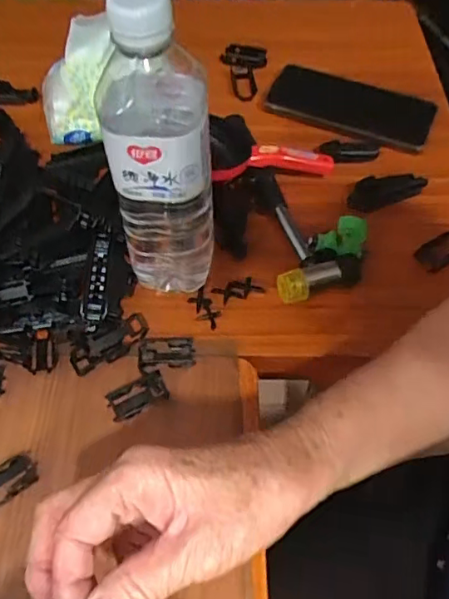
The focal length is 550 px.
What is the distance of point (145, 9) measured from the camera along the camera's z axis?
0.863 ft

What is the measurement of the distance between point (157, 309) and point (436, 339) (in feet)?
0.668

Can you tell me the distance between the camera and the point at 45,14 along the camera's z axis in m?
0.654

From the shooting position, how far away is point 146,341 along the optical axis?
39.5 cm

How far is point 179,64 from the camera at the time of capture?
12.96 inches

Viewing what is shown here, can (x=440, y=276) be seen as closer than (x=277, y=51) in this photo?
Yes

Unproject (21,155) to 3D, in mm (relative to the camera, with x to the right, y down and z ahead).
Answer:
(-184, -129, 495)

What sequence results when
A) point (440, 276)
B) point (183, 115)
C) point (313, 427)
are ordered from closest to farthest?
point (313, 427)
point (183, 115)
point (440, 276)

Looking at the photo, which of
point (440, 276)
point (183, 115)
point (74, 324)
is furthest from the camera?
point (440, 276)

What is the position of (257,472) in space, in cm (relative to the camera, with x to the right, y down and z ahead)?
(1.4, 7.6, 23.7)

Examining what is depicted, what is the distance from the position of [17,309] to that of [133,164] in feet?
0.501

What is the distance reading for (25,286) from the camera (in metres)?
0.394

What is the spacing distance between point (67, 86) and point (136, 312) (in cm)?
22.8

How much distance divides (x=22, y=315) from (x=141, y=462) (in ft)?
0.689

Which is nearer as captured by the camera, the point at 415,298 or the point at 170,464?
the point at 170,464

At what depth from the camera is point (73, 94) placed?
1.633ft

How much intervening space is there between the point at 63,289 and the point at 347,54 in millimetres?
444

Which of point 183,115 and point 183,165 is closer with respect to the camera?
point 183,165

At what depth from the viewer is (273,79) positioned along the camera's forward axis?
59.1 cm

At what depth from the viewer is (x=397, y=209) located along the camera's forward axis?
0.489 m

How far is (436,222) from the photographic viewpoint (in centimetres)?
48.6

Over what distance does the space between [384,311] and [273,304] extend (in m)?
0.085

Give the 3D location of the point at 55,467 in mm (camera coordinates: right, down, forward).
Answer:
(-110, 109, 350)
